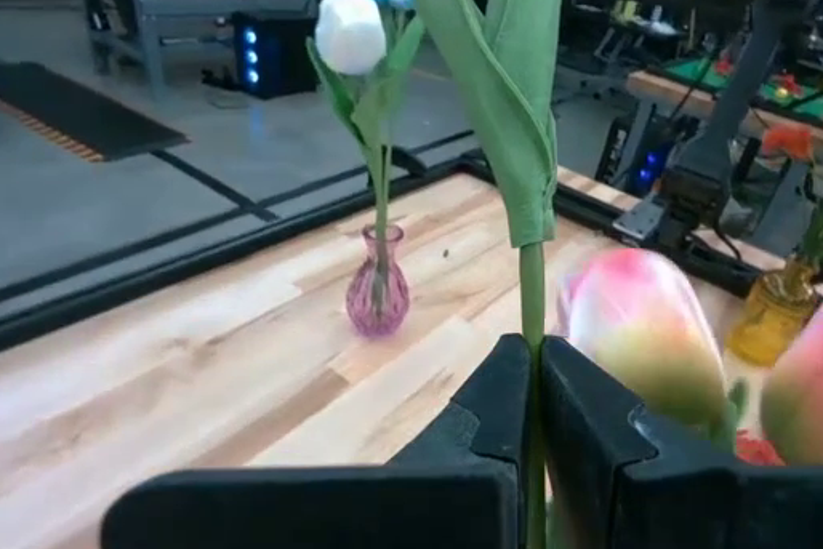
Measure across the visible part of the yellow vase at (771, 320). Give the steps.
Physical size: about 12.8 cm
Opposite edges: (751, 363), (801, 262)
Size in pixels = sqrt((801 - 751)^2 + (363 - 262)^2) = 113 px
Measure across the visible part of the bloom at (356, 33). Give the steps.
Physical size: about 3.6 cm
Opposite edges: (316, 33), (385, 33)
Size in pixels = 385 - 316 = 69 px
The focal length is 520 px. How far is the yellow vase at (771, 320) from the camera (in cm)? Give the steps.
Distance = focal length * physical size / size in pixels = 520 * 12.8 / 113 = 58.9 cm
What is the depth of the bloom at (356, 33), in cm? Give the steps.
Distance = focal length * physical size / size in pixels = 520 * 3.6 / 69 = 27.1 cm
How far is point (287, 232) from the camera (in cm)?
63.1
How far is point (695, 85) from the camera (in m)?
1.916
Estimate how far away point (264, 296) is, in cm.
53.7
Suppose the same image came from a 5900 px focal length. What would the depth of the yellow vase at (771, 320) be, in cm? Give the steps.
Distance = focal length * physical size / size in pixels = 5900 * 12.8 / 113 = 668.3 cm
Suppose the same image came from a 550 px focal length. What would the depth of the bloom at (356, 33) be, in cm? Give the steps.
Distance = focal length * physical size / size in pixels = 550 * 3.6 / 69 = 28.7 cm
